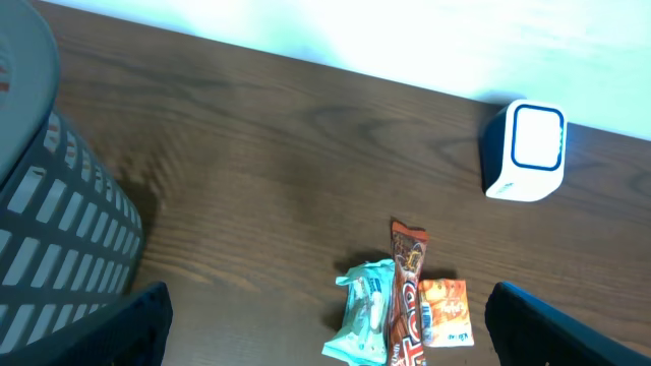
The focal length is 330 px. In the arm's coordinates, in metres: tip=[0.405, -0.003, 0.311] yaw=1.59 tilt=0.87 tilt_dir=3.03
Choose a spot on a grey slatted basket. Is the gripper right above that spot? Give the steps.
Grey slatted basket: pixel (71, 223)
Spot straight below the gripper: (284, 317)
Offset right in the image: about -0.156 m
Offset up in the image: about 0.055 m
Image right, in the arm's axes = (cos(yaw), sin(yaw)) = (cos(1.59), sin(1.59)) = (-0.019, 1.000)
Image up, in the arm's axes = (-sin(yaw), cos(yaw)) = (-1.000, -0.019)
Move = offset right * image right + offset up * image up = -0.156 * (-0.019, 1.000) + 0.055 * (-1.000, -0.019) = (-0.052, -0.157) m
Target = tip + move = (0.405, -0.003) + (-0.052, -0.157) = (0.353, -0.160) m
Length of the move = sqrt((-0.052)^2 + (-0.157)^2) = 0.165 m
Lined up (within 0.02 m)? 0.165 >= 0.02, so no
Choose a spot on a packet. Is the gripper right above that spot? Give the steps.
Packet: pixel (356, 346)
Spot straight below the gripper: (284, 317)
Offset right in the image: about 0.076 m
Offset up in the image: about -0.028 m
Image right, in the arm's axes = (cos(yaw), sin(yaw)) = (cos(1.59), sin(1.59)) = (-0.019, 1.000)
Image up, in the arm's axes = (-sin(yaw), cos(yaw)) = (-1.000, -0.019)
Move = offset right * image right + offset up * image up = 0.076 * (-0.019, 1.000) + (-0.028) * (-1.000, -0.019) = (0.027, 0.077) m
Target = tip + move = (0.405, -0.003) + (0.027, 0.077) = (0.432, 0.074) m
Length of the move = sqrt(0.027^2 + 0.077^2) = 0.082 m
Lined up (within 0.02 m)? 0.082 >= 0.02, so no
